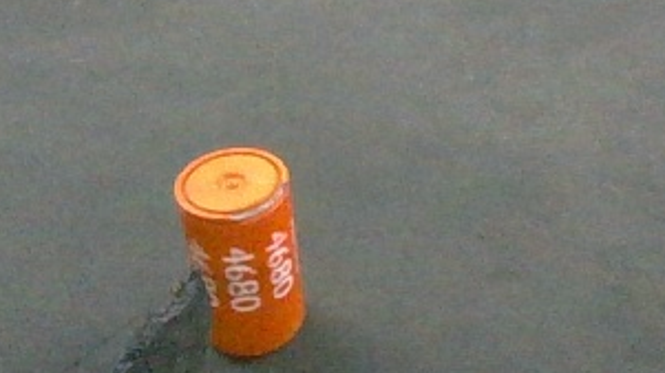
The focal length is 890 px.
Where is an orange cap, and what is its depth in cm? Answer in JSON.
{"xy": [241, 252], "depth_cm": 35.1}
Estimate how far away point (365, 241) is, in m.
0.45
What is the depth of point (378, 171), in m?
0.51
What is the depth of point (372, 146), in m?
0.53
